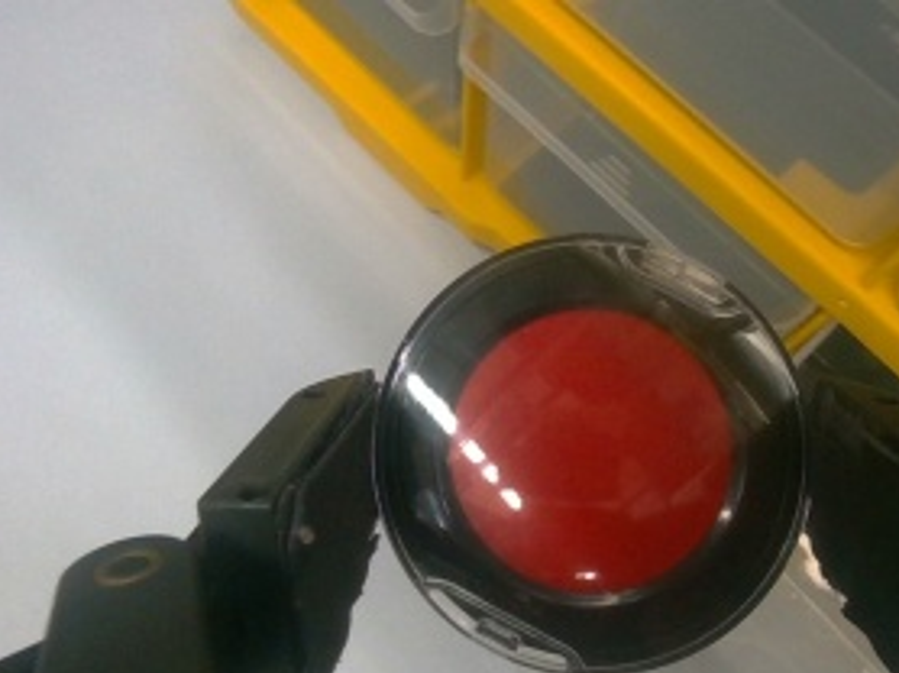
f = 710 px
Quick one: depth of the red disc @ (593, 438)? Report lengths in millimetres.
83 mm.
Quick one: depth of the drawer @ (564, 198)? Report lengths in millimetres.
227 mm.
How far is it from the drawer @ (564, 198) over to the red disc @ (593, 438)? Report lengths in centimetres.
15.9 cm.
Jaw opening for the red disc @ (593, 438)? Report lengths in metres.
0.033 m.
